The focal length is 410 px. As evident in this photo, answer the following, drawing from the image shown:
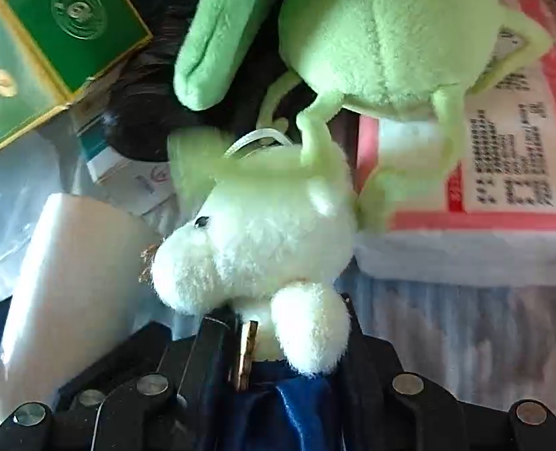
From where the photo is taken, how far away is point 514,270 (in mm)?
136

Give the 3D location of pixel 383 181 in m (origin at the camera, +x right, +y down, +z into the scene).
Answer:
(0.027, -0.011, 0.105)

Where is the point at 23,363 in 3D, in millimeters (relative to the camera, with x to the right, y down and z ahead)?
(-88, 50, 118)

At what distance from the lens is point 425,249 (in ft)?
0.432

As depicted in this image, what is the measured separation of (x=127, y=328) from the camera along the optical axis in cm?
14.3

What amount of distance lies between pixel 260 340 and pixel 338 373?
2.0 centimetres

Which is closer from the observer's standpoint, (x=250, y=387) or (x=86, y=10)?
(x=250, y=387)

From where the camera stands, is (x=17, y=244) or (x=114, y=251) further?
(x=17, y=244)

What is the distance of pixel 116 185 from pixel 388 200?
142 mm

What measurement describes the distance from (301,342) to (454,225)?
68mm

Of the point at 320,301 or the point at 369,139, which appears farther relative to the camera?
the point at 369,139

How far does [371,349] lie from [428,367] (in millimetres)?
65

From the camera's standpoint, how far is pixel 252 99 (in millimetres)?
131

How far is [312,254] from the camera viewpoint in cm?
9.2

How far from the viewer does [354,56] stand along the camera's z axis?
0.334ft

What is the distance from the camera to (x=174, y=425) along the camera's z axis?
0.233 feet

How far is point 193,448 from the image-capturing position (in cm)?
6.6
